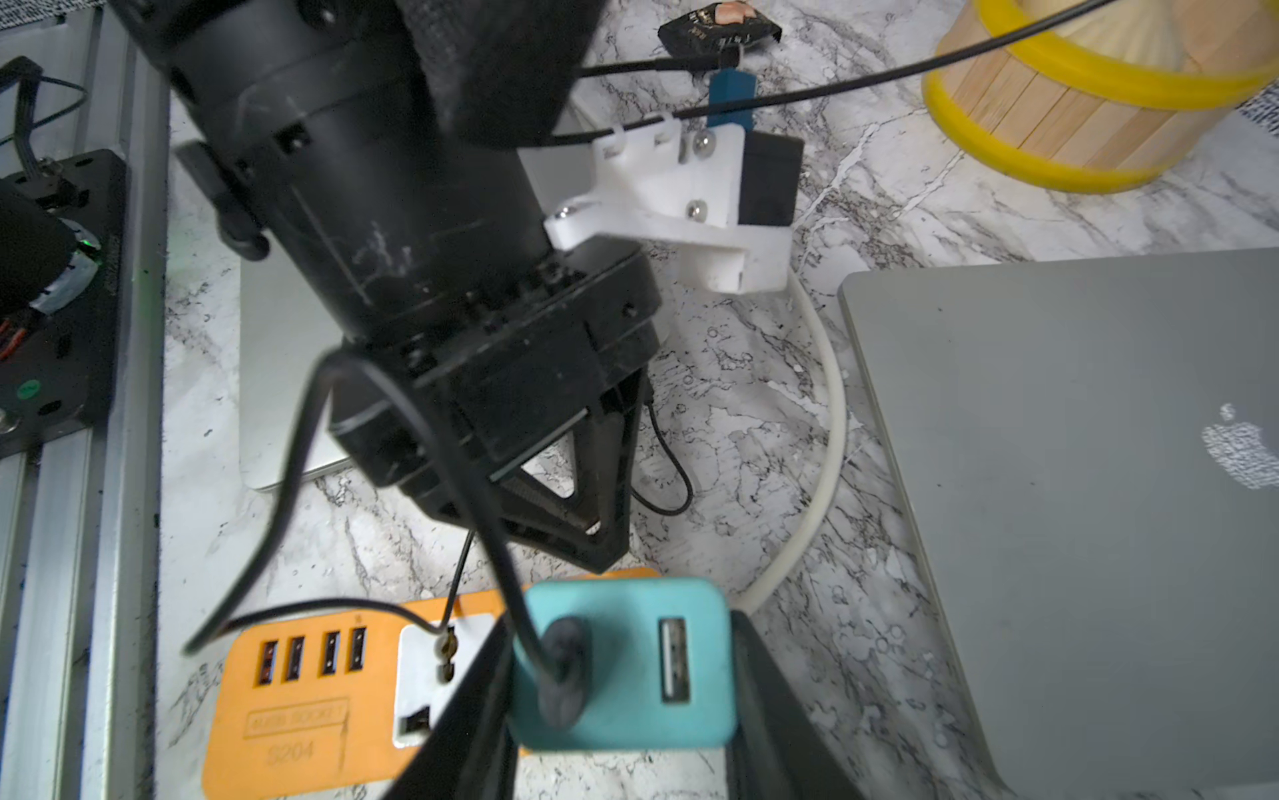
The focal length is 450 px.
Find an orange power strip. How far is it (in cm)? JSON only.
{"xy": [304, 718], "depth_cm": 15.1}
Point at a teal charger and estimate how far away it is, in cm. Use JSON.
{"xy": [659, 704], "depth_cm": 7.7}
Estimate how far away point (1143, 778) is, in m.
0.158
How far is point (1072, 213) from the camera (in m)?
0.279
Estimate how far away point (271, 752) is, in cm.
14.8
